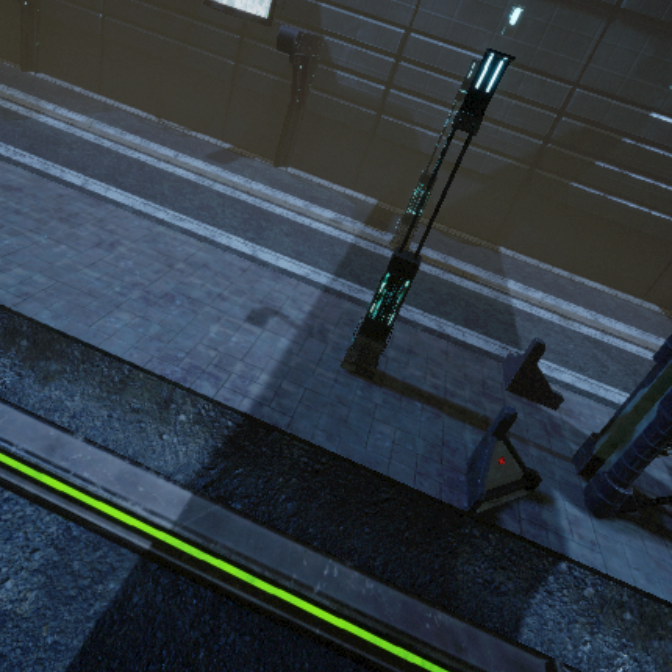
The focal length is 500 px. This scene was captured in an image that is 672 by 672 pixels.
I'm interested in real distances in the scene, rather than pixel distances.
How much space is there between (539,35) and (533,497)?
51.3ft

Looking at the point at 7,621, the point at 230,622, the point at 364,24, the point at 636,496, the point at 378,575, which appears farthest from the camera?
the point at 364,24

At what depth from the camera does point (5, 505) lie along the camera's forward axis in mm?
6372

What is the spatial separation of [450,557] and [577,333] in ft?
31.8

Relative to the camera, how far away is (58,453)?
6.43 metres

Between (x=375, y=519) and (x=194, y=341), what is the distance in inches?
166

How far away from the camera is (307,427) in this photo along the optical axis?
7.98m

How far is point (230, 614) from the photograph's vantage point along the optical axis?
250 inches

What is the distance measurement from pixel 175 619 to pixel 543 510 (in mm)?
5673

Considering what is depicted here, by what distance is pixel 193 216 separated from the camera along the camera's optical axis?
13214 mm

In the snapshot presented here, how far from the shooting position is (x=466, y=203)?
19.9 m

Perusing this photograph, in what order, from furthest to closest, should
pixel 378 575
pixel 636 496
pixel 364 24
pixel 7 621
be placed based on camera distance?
pixel 364 24, pixel 636 496, pixel 378 575, pixel 7 621

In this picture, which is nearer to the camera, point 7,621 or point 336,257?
point 7,621

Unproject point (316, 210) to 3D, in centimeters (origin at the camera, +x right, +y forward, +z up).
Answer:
(-73, 1693, 435)

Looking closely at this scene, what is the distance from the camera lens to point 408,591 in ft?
21.9

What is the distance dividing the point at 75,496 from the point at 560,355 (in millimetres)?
11614

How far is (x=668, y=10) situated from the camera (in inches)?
624

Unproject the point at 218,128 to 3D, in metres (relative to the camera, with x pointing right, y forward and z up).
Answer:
(-5.06, 20.43, 8.82)

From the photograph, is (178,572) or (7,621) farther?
(178,572)

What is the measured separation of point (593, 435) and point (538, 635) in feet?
11.5

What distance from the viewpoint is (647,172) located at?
18.1 metres

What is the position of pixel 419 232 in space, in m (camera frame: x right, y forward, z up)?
(2.99, 18.54, 3.87)

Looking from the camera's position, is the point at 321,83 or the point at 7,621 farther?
the point at 321,83
